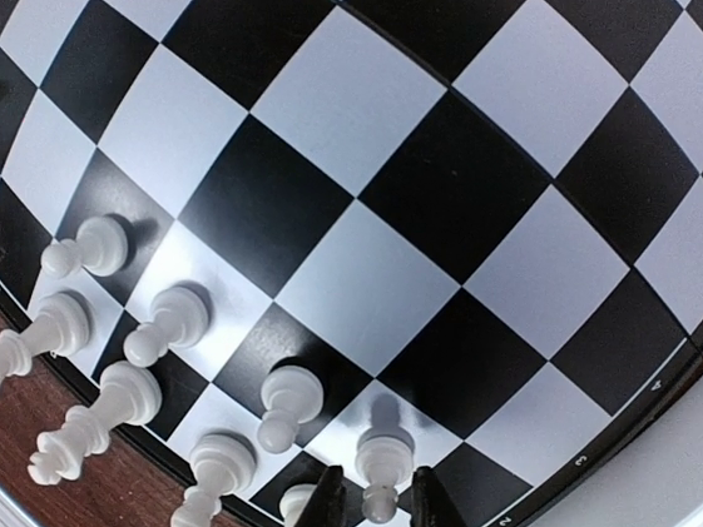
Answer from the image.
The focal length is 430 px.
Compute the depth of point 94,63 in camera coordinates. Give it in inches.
3.6 in

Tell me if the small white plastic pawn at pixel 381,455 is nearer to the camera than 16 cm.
Yep

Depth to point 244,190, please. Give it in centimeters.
9.5 cm

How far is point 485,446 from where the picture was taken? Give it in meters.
0.106 m

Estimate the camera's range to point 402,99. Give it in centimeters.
8.7 cm

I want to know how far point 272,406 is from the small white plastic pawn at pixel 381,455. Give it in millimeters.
29 mm

